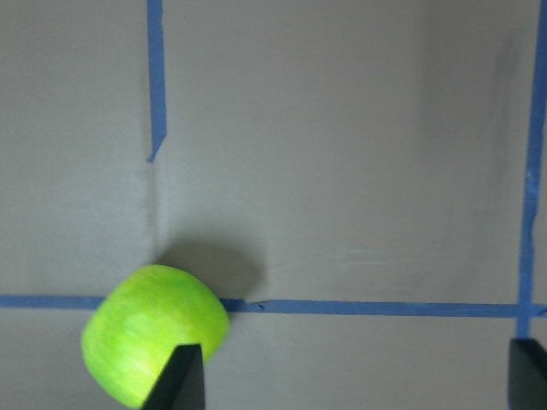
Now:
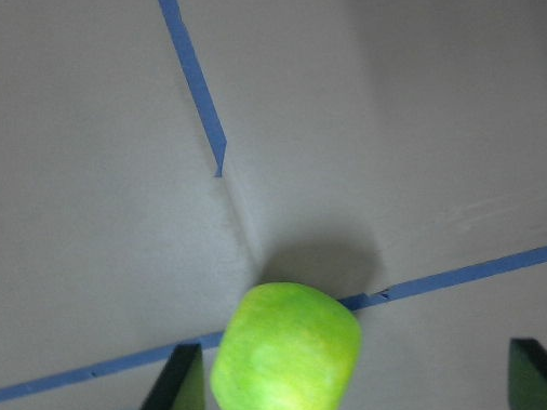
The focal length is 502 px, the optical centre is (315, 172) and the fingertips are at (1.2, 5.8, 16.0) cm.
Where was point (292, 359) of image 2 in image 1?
[160, 332]
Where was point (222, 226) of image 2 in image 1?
[138, 205]
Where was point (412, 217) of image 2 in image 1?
[302, 246]
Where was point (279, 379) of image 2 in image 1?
[143, 345]
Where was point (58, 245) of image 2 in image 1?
out of view
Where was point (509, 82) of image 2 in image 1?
[409, 160]
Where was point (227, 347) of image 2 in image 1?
[107, 307]
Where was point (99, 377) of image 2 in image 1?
out of view
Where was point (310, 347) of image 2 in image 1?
[178, 326]
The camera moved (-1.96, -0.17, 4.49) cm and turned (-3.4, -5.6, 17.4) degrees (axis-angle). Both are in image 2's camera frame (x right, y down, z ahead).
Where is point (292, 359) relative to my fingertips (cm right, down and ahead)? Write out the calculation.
In image 1: (160, 332)
Lens distortion: small
With the camera's turn undone = (160, 332) rotated by (3.4, 5.6, -17.4) degrees = (262, 327)
Disparity in y = 327 - 359 = -32 px
Pixels from centre = 327 - 172 = 155 px
Depth = (focal length * move down - pixels from centre * move ahead) / disparity = (502 * (-0.17) - 155 * 4.49) / (-32) = (-85.34 - 695.95) / (-32) = -781.29 / (-32) = 24.4 cm
Right of the camera = (x - centre x) * depth / focal length = (292 - 315) * 24.4 / 502 = -1.1 cm
Down from the camera = (y - centre y) * depth / focal length = (359 - 172) * 24.4 / 502 = 9.1 cm
Offset = (right, down, depth) - fingertips = (-1.1, 9.1, 24.4) - (1.2, 5.8, 16.0) = (-2.3, 3.3, 8.4) cm
Would the fingertips close on that exact spot? no
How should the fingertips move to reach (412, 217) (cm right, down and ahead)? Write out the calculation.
In image 1: (302, 246)
Lens distortion: small
With the camera's turn undone = (302, 246) rotated by (3.4, 5.6, -17.4) degrees = (369, 210)
Disparity in x = 369 - 412 = -43 px
Pixels from centre = 369 - 315 = 54 px
Depth = (focal length * move right - pixels from centre * move ahead) / disparity = (502 * (-1.96) - 54 * 4.49) / (-43) = (-983.92 - 242.46) / (-43) = -1226.38 / (-43) = 28.5 cm
Right of the camera = (x - centre x) * depth / focal length = (412 - 315) * 28.5 / 502 = 5.5 cm
Down from the camera = (y - centre y) * depth / focal length = (217 - 172) * 28.5 / 502 = 2.6 cm
Offset = (right, down, depth) - fingertips = (5.5, 2.6, 28.5) - (1.2, 5.8, 16.0) = (4.3, -3.2, 12.5) cm
Would the fingertips close on that exact spot? no
